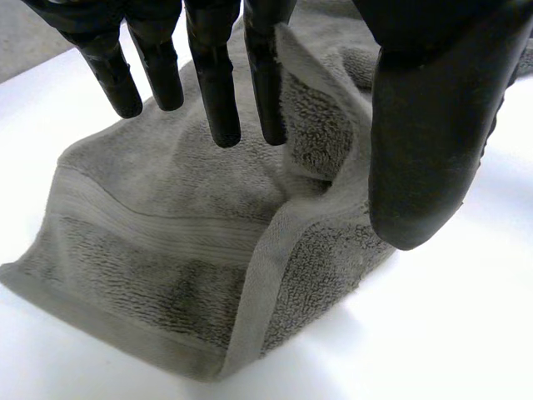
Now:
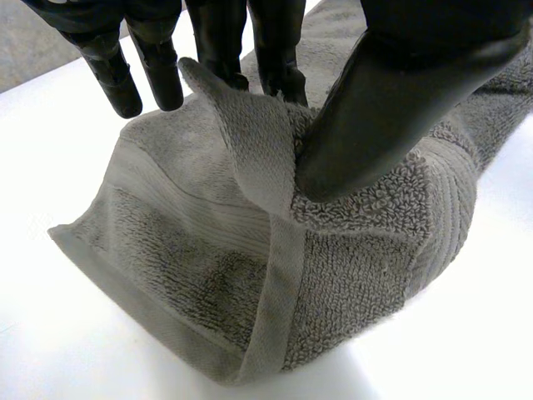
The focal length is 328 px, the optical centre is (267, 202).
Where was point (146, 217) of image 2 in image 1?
[101, 240]
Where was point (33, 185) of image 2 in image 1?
out of view
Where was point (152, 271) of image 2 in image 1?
[117, 290]
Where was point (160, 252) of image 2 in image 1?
[121, 271]
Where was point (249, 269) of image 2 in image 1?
[211, 273]
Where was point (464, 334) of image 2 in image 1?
[398, 293]
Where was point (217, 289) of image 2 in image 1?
[184, 296]
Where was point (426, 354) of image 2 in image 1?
[371, 315]
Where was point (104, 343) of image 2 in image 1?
[74, 371]
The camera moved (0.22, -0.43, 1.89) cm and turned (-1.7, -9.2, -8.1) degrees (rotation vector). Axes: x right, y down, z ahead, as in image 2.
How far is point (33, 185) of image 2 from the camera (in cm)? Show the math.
In image 1: out of view, so can't triangulate
Depth by eye ~ 32.6 cm
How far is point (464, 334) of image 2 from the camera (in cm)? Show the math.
In image 1: (398, 293)
Lens distortion: small
Corrected for the turn = (398, 293) rotated by (1.7, 9.2, 8.1) degrees = (447, 312)
Parallax in y = 312 - 334 = -22 px
Pixels from centre = 312 - 202 = 110 px
Depth = (focal length * move down - pixels from centre * move ahead) / parallax = (328 * (-0.43) - 110 * 1.89) / (-22) = (-141.04 - 207.9) / (-22) = -348.94 / (-22) = 15.9 cm
